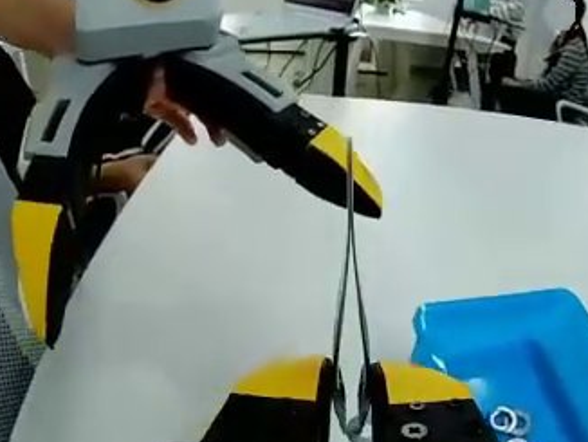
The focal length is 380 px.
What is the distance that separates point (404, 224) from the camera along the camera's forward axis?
0.360 metres

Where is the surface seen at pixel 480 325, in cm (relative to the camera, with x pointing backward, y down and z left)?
(-21.6, 7.0, -11.6)

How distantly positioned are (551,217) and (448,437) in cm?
40.6

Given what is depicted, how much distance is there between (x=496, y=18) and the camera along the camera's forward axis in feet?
4.665

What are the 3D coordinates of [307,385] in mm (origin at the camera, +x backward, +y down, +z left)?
(-93, 43, -2)

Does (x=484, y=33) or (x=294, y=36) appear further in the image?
(x=484, y=33)

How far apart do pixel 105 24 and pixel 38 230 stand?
0.307 ft

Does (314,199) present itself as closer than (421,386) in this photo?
No

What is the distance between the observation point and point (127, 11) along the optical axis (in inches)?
5.52

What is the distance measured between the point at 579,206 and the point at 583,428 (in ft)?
1.089

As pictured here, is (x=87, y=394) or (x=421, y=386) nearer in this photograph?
(x=421, y=386)

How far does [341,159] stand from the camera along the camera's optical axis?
17.6 centimetres

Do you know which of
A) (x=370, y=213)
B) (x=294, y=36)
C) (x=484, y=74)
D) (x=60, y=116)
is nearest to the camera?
(x=60, y=116)

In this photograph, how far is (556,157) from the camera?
0.512m

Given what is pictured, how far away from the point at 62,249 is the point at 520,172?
529 millimetres

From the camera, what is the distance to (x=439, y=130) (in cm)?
56.9

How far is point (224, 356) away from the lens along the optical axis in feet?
0.783

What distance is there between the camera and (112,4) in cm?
13.5

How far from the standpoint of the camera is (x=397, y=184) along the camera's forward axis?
42.4cm

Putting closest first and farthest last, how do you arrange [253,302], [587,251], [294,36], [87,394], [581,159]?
1. [87,394]
2. [253,302]
3. [587,251]
4. [581,159]
5. [294,36]

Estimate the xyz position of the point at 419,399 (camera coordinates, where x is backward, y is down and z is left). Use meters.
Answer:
(-0.082, 0.044, -0.029)

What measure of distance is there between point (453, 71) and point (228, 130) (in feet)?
7.485

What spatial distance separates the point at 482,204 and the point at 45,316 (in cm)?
41.4
